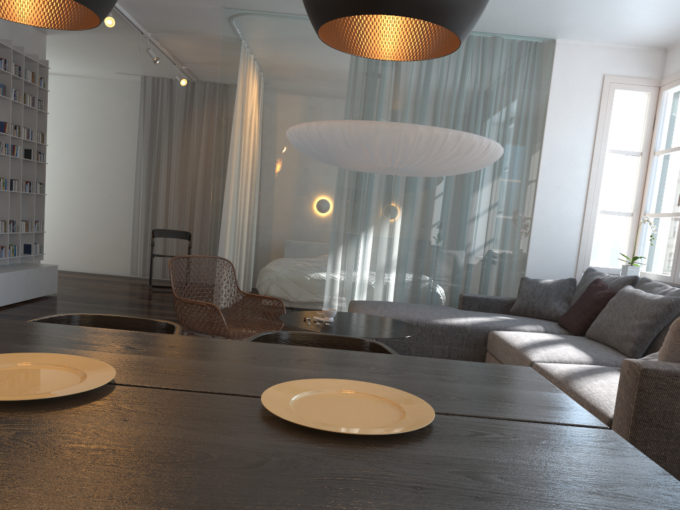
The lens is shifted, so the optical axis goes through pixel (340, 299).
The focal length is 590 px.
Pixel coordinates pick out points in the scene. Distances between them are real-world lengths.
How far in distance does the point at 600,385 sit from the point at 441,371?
56.3 inches

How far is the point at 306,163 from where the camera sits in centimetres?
518

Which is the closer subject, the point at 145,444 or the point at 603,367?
the point at 145,444

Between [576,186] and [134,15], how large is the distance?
4335 mm

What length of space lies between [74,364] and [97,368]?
0.21 feet

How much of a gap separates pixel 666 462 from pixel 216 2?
185 inches

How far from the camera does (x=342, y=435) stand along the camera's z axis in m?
1.06

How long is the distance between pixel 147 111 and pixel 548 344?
651cm

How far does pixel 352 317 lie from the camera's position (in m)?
3.76

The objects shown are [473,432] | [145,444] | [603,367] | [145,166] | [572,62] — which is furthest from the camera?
[145,166]

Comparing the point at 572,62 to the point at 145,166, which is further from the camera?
the point at 145,166

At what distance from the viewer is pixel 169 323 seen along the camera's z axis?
2.00 m

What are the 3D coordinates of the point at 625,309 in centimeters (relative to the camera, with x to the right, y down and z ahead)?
(179, 7, 367)

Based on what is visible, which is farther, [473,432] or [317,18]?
[473,432]

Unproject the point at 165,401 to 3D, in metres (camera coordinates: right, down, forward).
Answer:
(-0.34, 0.20, 1.16)

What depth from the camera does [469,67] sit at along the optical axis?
507 centimetres

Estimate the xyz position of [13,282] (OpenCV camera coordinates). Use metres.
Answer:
(-3.08, -0.16, 5.55)

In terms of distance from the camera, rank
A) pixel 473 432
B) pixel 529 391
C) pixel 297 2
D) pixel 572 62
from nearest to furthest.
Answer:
pixel 473 432
pixel 529 391
pixel 297 2
pixel 572 62

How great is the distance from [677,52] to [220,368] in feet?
16.8

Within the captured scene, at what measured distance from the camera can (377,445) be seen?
1.03 metres

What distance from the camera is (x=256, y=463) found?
0.91 meters

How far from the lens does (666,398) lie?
2111mm

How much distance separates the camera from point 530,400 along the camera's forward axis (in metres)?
1.42
